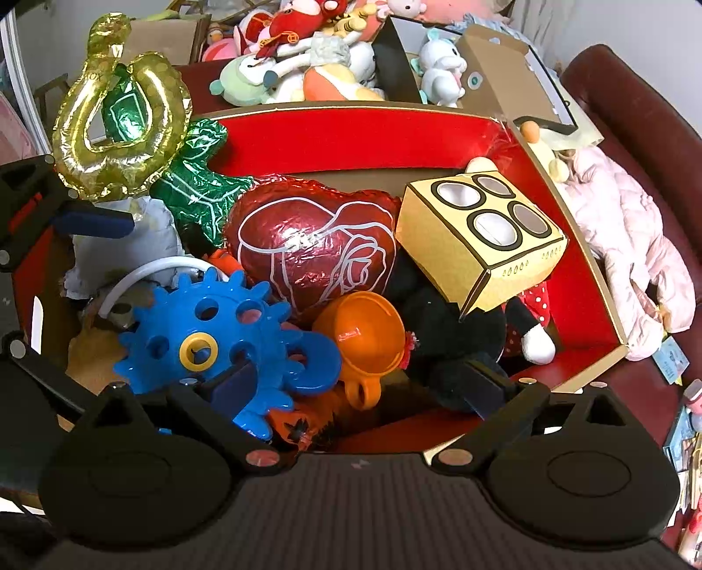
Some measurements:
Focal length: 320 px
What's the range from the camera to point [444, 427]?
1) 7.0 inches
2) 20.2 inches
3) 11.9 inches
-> 1) 7.0 inches
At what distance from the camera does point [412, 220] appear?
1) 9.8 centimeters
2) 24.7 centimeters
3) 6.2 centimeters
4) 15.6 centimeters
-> 2) 24.7 centimeters
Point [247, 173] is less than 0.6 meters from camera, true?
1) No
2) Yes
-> 2) Yes
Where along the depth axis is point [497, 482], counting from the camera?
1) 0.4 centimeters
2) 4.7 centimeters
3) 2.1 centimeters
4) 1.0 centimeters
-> 2) 4.7 centimeters
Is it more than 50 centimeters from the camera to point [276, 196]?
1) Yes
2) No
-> 2) No
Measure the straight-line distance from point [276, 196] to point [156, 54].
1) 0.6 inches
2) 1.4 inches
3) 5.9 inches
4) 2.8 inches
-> 3) 5.9 inches
